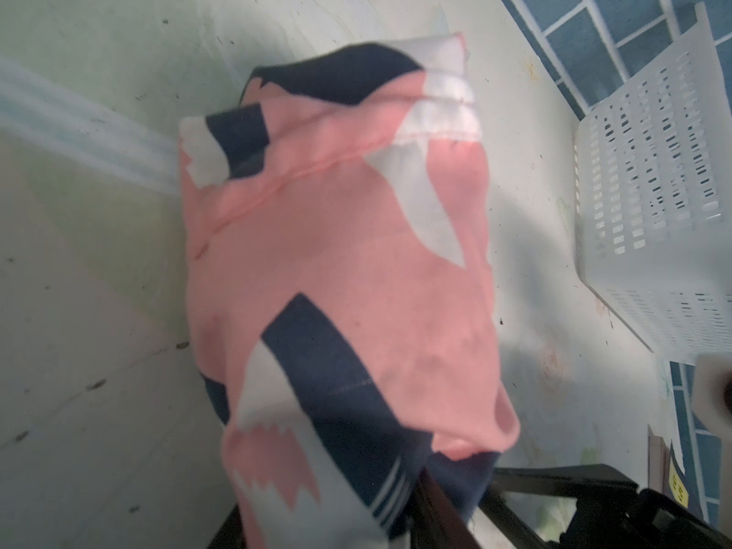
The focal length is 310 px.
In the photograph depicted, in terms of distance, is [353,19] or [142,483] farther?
[353,19]

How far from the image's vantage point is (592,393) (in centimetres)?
29.7

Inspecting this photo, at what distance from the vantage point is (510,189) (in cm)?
25.4

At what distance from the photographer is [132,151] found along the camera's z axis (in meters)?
0.090

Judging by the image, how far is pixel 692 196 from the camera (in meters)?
0.258

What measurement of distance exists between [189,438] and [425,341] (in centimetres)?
7.7

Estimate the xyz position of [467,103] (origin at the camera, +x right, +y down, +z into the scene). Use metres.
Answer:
(0.023, -0.037, 0.075)

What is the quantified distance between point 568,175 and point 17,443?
43.0 centimetres

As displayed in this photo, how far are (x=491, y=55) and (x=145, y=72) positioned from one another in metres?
0.269

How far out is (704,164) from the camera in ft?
0.849

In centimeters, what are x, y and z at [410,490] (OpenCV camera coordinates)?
(0.9, 4.4, 6.5)

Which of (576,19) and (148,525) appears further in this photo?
(576,19)

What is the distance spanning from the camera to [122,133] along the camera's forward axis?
3.50 inches

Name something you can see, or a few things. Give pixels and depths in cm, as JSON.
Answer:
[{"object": "fabric", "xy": [340, 266], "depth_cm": 6.0}]

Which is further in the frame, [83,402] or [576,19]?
[576,19]

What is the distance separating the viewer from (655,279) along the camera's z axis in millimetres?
273

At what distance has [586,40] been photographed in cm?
33.9

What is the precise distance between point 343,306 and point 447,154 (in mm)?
39
